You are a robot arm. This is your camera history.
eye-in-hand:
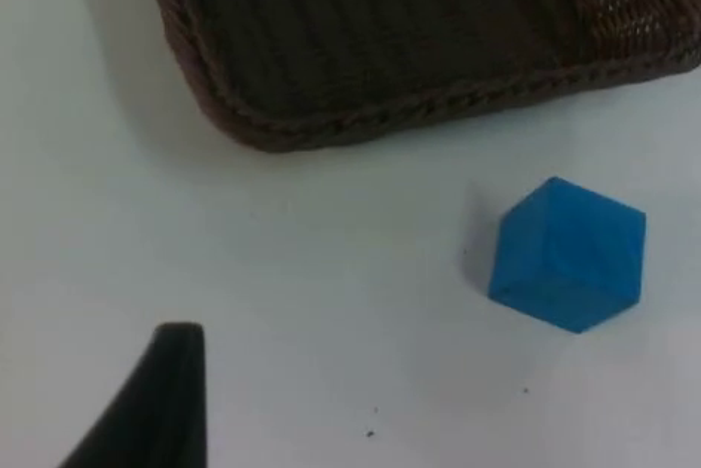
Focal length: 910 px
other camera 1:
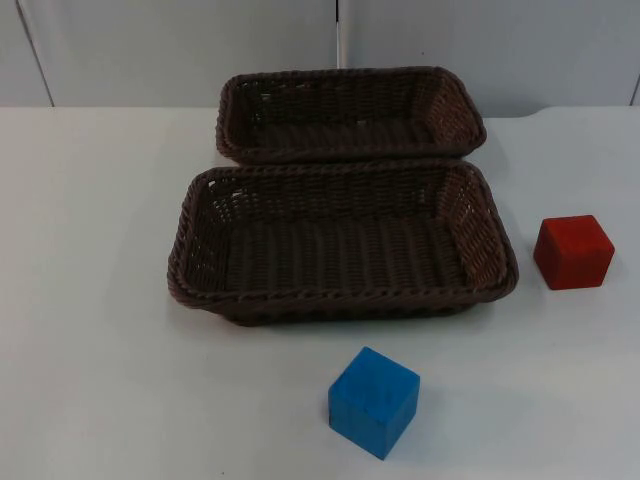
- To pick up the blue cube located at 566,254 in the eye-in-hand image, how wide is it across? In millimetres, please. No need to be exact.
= 71
